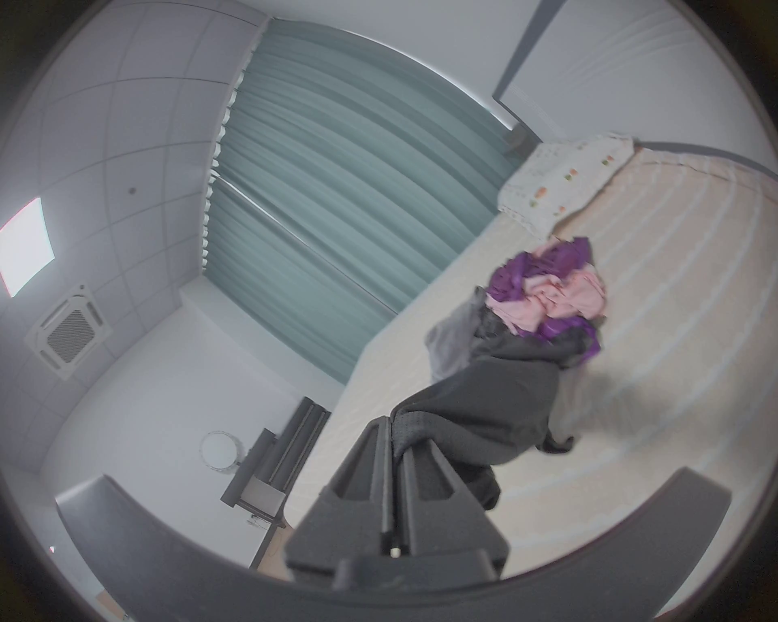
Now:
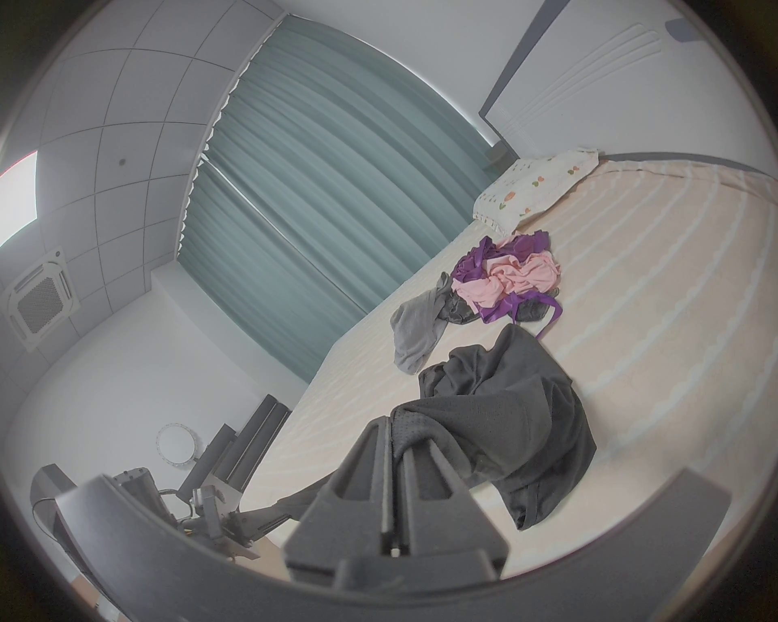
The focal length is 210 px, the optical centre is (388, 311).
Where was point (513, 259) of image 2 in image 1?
[555, 280]
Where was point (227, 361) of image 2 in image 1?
[262, 368]
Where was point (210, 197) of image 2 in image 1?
[227, 212]
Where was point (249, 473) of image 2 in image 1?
[290, 474]
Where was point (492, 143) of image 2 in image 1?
[511, 127]
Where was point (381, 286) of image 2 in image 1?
[407, 284]
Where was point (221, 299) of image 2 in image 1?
[251, 309]
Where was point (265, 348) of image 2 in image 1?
[298, 351]
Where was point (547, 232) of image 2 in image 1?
[587, 237]
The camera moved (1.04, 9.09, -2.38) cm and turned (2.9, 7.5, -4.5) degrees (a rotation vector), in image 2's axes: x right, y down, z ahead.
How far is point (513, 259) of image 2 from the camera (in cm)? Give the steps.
Match in image 1: (555, 280)
Lens distortion: too large to triangulate
Depth ≈ 39.2 cm
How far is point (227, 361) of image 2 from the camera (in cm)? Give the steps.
Match in image 1: (262, 368)
Lens distortion: too large to triangulate
Depth ≈ 226.6 cm
